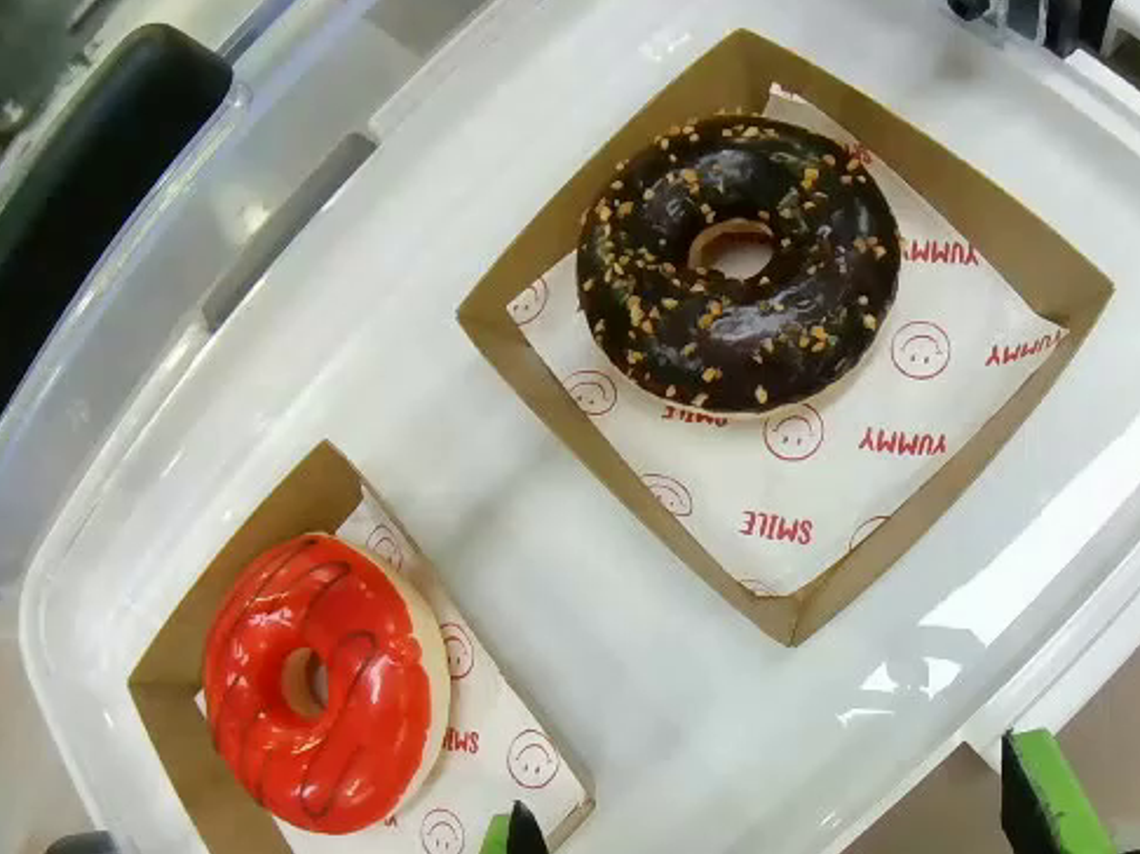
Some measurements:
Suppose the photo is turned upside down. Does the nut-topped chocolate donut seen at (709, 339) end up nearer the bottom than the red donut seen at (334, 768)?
yes
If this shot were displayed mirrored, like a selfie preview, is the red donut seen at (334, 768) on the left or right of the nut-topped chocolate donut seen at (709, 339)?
right
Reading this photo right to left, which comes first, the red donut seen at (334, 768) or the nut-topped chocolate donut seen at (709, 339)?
the nut-topped chocolate donut
